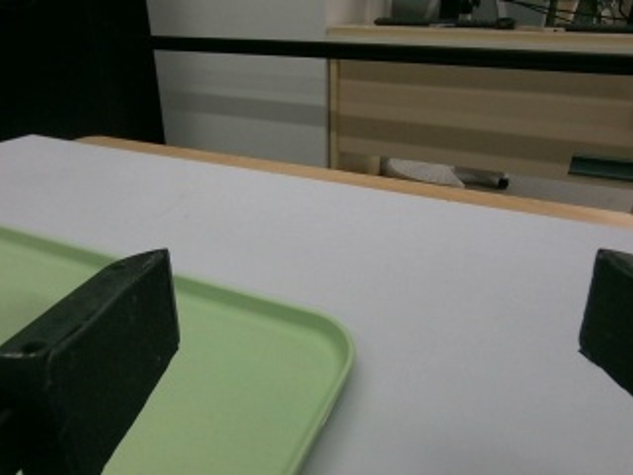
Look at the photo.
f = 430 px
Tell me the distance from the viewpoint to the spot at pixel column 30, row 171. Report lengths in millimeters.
I'd say 499 millimetres.
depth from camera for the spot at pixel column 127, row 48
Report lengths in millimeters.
It's roughly 1144 millimetres from the lens.
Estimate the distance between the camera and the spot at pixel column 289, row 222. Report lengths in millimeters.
Approximately 370 millimetres.
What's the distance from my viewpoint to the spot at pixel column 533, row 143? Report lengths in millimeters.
Around 1200 millimetres.
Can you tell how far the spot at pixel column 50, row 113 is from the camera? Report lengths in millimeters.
That's 1115 millimetres.
